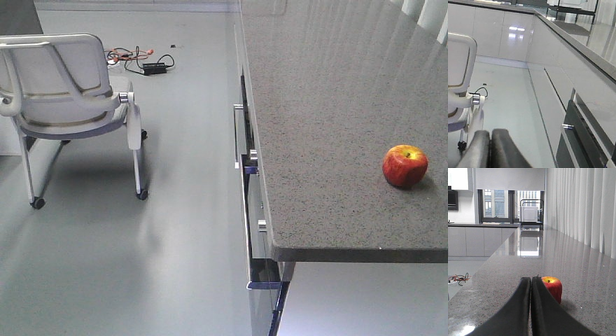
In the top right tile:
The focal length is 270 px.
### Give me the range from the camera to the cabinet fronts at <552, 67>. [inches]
85 in.

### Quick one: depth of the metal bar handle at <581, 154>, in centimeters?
124 cm.

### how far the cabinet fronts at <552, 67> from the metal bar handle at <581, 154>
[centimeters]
102 cm.

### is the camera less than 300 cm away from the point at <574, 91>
Yes.

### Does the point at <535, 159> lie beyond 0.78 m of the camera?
Yes.

